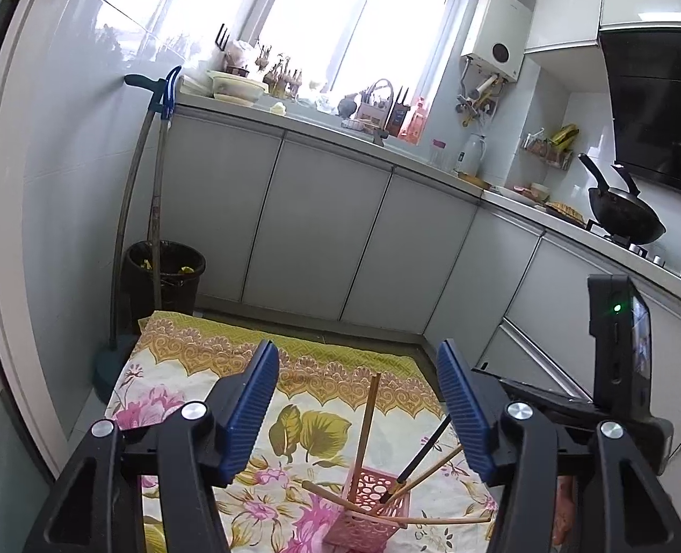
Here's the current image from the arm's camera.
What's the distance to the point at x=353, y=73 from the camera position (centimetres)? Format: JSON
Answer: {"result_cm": 156.0}
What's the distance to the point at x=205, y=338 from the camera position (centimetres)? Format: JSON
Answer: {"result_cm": 60.9}
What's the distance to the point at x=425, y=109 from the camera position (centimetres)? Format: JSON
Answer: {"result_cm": 159.6}
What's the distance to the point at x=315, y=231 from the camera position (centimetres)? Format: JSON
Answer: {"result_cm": 117.3}
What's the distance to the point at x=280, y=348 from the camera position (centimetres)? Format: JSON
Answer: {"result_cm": 65.3}
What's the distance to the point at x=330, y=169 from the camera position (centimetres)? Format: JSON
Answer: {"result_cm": 109.2}
